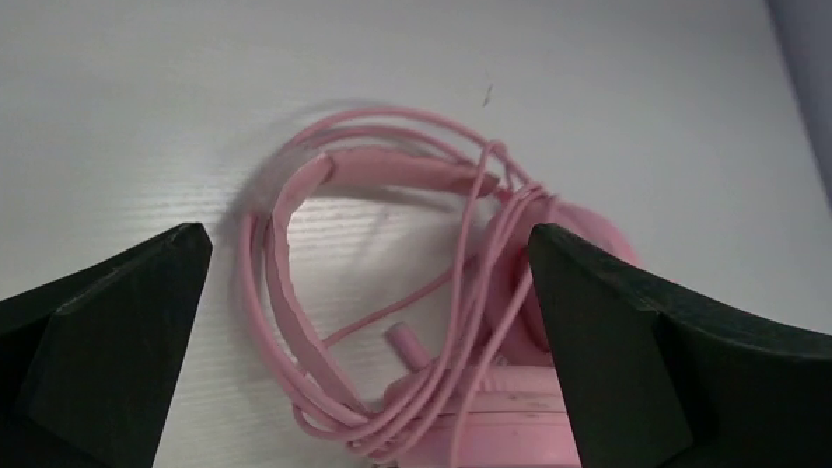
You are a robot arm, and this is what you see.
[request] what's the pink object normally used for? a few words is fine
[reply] listening to audio
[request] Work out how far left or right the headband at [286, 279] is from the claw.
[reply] Left 0.040 meters
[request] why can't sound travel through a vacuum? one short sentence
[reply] sound needs particles to carry its vibrations, and a vacuum has practically none.
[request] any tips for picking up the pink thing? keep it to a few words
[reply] grip the band, avoid snagging the cable
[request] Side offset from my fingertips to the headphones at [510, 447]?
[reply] Right 0.054 meters
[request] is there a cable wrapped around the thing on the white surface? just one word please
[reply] yes
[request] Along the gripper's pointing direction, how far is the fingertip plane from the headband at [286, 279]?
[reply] 0.039 meters
